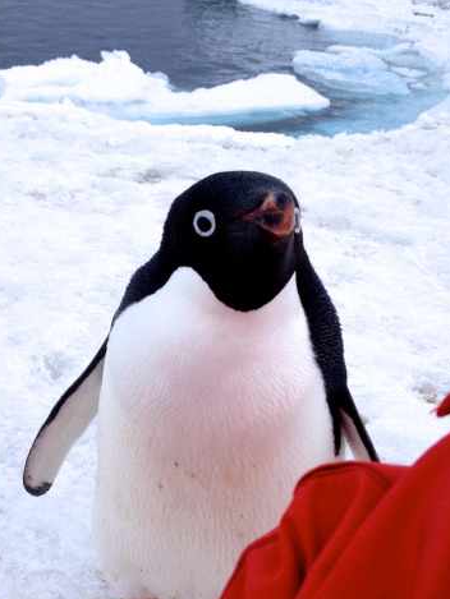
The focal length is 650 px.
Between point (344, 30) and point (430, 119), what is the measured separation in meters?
14.7

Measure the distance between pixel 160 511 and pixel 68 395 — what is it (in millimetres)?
360

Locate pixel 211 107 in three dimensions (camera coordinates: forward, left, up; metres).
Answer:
(9.27, 0.19, 2.65)

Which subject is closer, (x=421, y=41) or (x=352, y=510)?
(x=352, y=510)

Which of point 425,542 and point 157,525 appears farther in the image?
point 157,525

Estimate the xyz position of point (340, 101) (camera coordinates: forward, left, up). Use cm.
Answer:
(1207, -207, 354)

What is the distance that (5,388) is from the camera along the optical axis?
1.85 metres

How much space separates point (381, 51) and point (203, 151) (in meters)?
12.8

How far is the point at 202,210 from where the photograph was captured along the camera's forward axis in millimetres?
1067

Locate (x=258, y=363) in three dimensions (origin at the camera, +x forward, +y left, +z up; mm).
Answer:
(1128, -58, -111)

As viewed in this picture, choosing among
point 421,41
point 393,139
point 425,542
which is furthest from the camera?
point 421,41

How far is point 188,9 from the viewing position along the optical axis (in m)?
25.2

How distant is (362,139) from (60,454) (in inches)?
164

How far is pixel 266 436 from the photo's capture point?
1.13 m

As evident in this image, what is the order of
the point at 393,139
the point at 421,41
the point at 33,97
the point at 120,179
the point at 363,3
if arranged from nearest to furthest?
the point at 120,179, the point at 393,139, the point at 33,97, the point at 421,41, the point at 363,3

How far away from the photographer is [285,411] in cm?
114

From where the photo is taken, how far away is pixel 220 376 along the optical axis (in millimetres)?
1110

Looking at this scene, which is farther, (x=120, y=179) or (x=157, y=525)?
(x=120, y=179)

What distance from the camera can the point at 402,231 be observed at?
322 centimetres

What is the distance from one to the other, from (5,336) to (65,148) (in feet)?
7.31

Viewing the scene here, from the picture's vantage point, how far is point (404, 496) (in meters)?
0.51

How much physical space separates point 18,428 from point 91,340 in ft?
1.58

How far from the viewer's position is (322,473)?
61 cm
